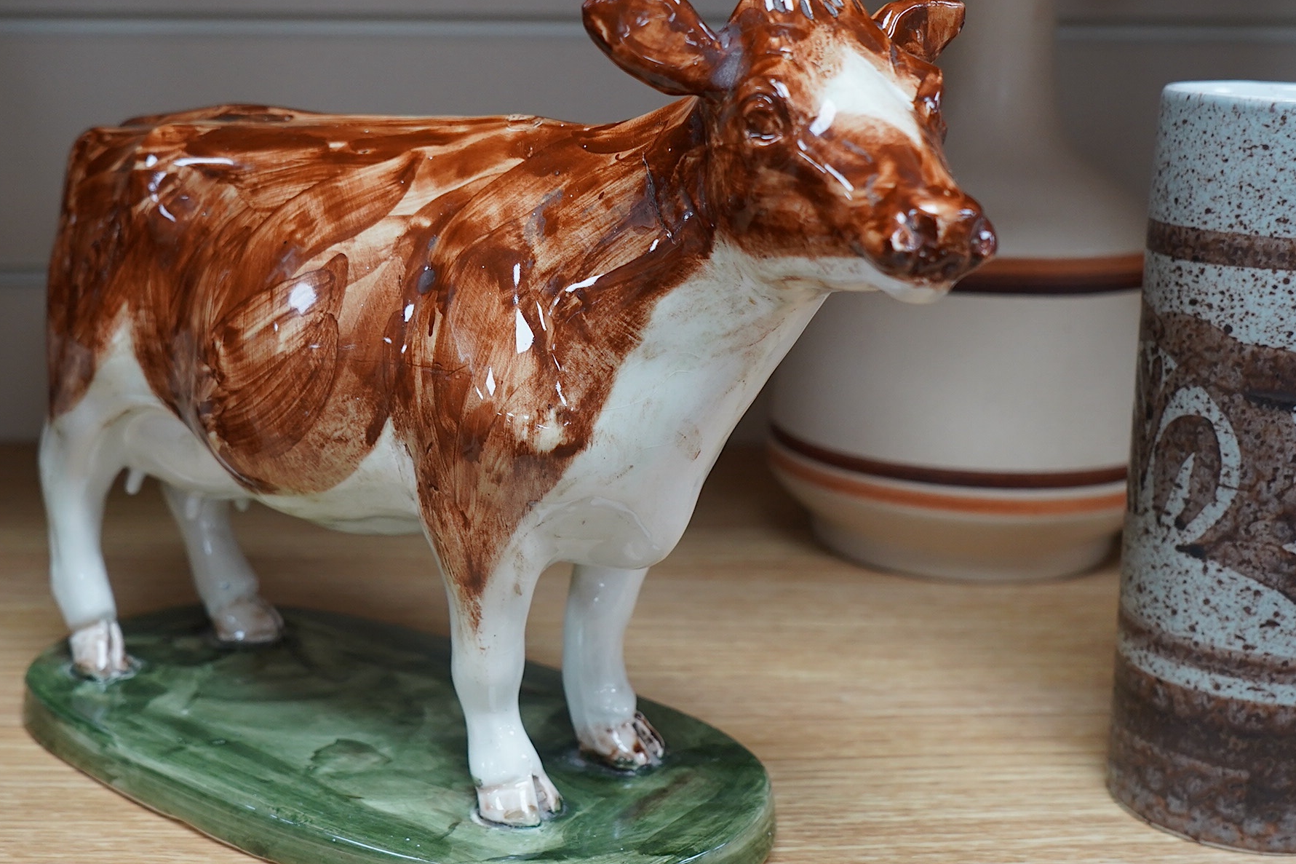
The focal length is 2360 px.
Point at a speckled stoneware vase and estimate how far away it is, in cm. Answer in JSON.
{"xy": [1281, 451], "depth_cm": 42.8}
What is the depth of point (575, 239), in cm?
40.7
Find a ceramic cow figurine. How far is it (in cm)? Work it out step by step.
Position in the image: (487, 324)
Edges: (46, 501), (940, 140)
Size in pixels = sqrt((940 - 46)^2 + (501 - 140)^2) = 964 px
Actual size ≈ 17.2 cm
Depth = focal length * actual size / size in pixels = 2360 * 17.2 / 964 = 42.1 cm
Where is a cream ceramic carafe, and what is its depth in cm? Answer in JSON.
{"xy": [1021, 326], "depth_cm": 55.2}
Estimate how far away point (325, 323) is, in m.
0.428
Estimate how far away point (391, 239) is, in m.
0.425
